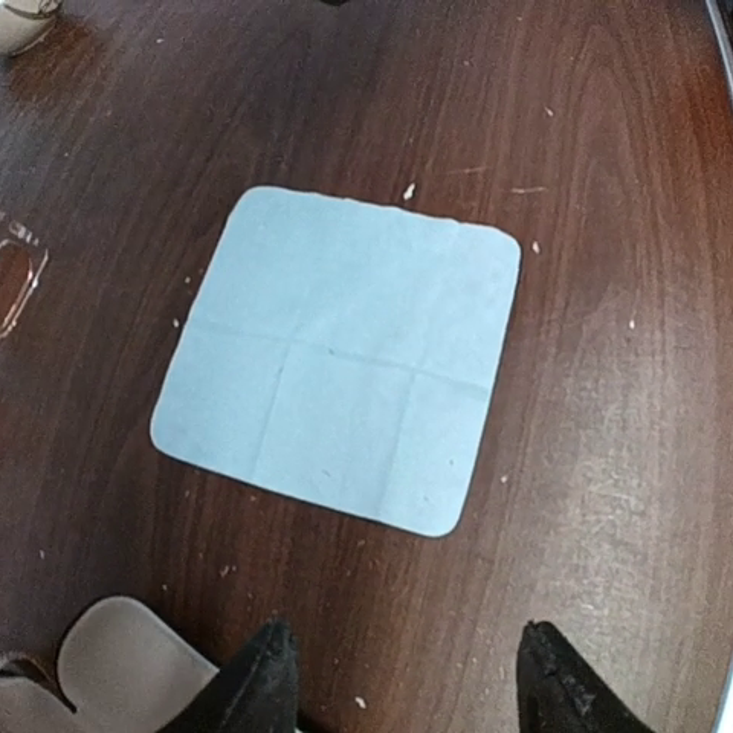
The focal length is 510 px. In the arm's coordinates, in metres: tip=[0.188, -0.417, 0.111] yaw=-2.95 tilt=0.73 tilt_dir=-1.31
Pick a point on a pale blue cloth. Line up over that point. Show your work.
Pale blue cloth: pixel (332, 374)
Going straight down, the gripper lands at: (420, 595)
Error right in the picture ≈ -0.037 m
Error up in the picture ≈ 0.089 m
Picture right, in the arm's axes = (cos(yaw), sin(yaw)) = (cos(-2.95), sin(-2.95)) = (-0.982, -0.190)
Picture up, in the arm's axes = (-sin(yaw), cos(yaw)) = (0.190, -0.982)
Move = error right × picture right + error up × picture up = -0.037 × (-0.982, -0.190) + 0.089 × (0.190, -0.982) = (0.053, -0.080) m
Target = tip + move = (0.188, -0.417) + (0.053, -0.080) = (0.241, -0.497) m
Distance to move = √(0.053² + (-0.080)²) = 0.096 m
Lined up before moving (within 0.02 m)? 0.096 ≥ 0.02, so no
